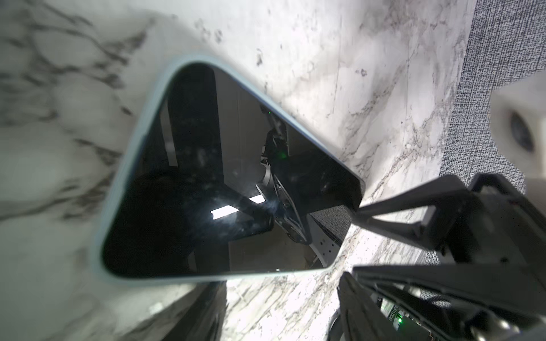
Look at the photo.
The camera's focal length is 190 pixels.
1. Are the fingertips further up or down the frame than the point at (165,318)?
In the frame, the fingertips appear further up.
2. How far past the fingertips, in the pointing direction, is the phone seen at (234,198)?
About 0.014 meters along the axis.
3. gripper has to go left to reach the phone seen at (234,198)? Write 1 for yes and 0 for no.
1
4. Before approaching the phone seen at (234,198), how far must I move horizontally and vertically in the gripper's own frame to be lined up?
It's 0.020 meters to the left and 0.039 meters up in the gripper's frame.
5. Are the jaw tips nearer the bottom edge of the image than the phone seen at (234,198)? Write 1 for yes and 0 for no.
1.
